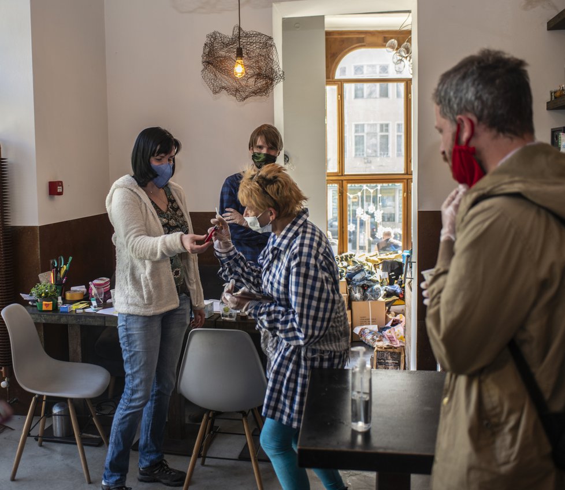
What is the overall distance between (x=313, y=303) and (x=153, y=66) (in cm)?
320

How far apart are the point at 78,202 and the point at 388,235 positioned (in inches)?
180

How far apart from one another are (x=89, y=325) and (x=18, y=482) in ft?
2.91

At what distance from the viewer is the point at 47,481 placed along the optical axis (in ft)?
10.1

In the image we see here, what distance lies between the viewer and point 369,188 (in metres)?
7.91

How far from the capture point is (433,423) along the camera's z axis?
1.70m

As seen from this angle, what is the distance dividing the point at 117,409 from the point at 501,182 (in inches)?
87.0

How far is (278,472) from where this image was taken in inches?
89.3

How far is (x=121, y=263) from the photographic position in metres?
2.77

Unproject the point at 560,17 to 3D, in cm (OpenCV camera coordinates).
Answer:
(171, -140, 364)

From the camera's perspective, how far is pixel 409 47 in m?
5.95

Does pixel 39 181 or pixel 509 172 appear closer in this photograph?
pixel 509 172

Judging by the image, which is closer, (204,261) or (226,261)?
(226,261)

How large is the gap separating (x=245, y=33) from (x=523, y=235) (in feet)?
11.9

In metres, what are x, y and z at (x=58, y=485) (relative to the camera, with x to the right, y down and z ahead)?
(-1.14, 1.23, 3.03)

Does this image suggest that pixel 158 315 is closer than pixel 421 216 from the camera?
Yes

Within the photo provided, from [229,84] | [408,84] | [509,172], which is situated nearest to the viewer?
[509,172]

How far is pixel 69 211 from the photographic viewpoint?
4164mm

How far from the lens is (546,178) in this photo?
115 cm

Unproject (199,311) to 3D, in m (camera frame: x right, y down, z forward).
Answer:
(-0.44, 0.35, 3.13)

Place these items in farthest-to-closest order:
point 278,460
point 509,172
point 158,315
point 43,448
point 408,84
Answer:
point 408,84, point 43,448, point 158,315, point 278,460, point 509,172

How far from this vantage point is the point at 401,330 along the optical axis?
4.94m

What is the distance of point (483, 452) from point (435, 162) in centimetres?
303
